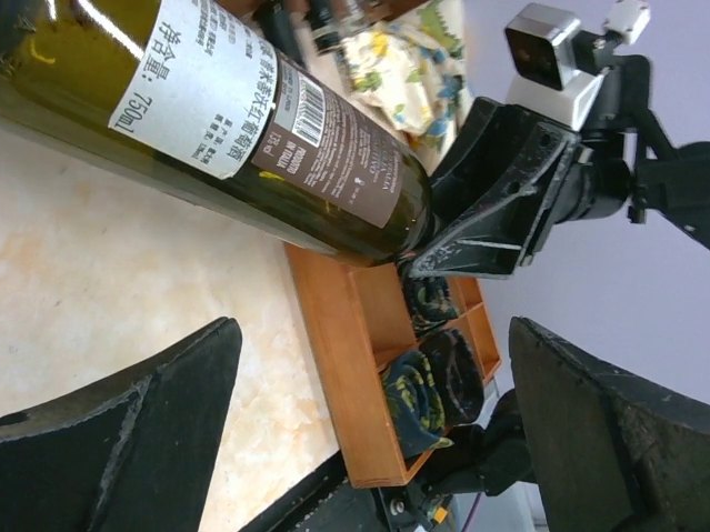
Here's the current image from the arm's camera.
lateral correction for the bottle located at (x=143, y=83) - left
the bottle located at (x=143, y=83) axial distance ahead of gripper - 5.6 centimetres
